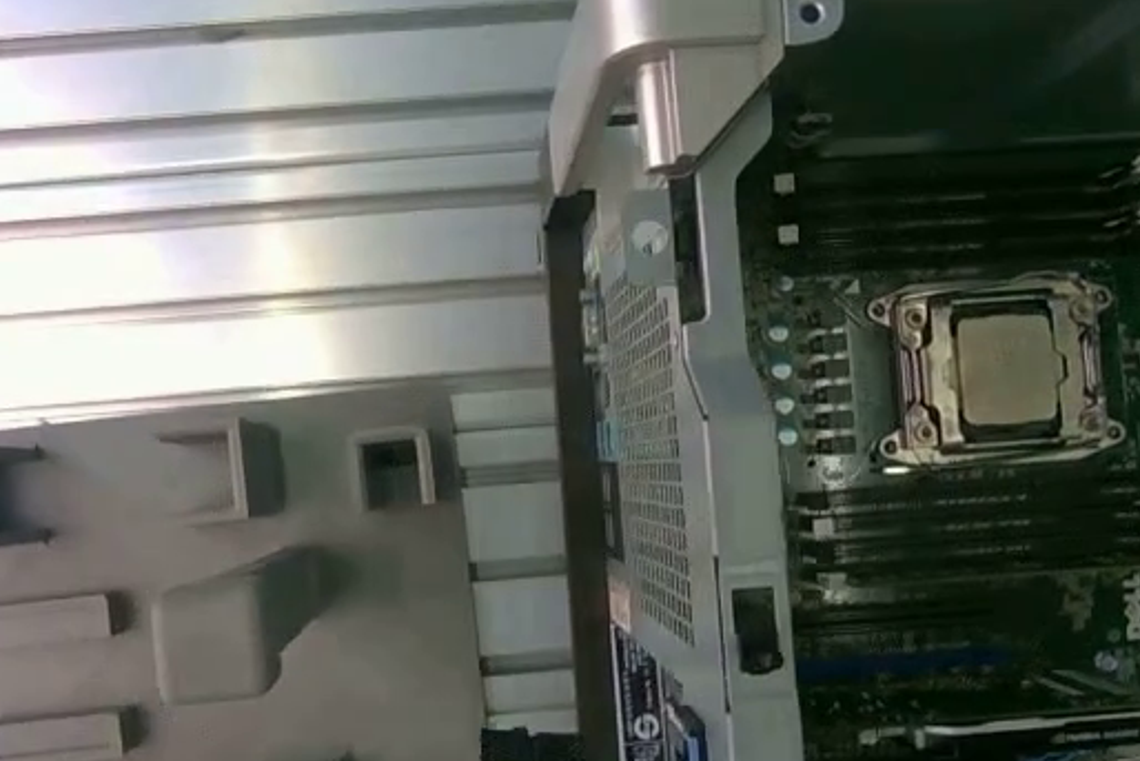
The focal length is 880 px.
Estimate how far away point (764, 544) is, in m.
0.201
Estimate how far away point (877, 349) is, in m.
0.355
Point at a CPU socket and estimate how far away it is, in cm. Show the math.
Position in the image: (999, 356)
Opposite edges: (900, 379), (1101, 363)
Size in the image = √((1101 − 900)² + (379 − 363)²) = 202 px
Actual size ≈ 8.4 cm
Depth = focal length × actual size / size in the image = 880 × 8.4 / 202 = 36.6 cm
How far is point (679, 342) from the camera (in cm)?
21.9
